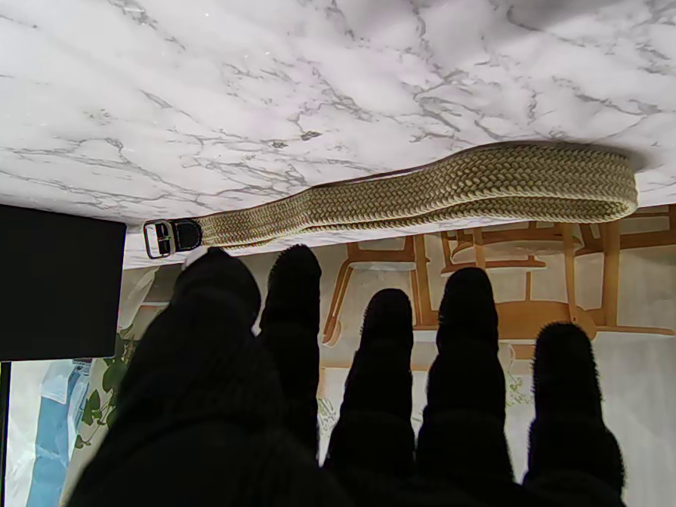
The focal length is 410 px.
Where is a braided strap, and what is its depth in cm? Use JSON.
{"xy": [509, 180], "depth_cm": 24.7}
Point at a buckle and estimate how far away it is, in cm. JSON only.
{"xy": [156, 230], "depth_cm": 44.4}
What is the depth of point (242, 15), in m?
0.147
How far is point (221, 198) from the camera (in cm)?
36.4
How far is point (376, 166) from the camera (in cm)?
28.9
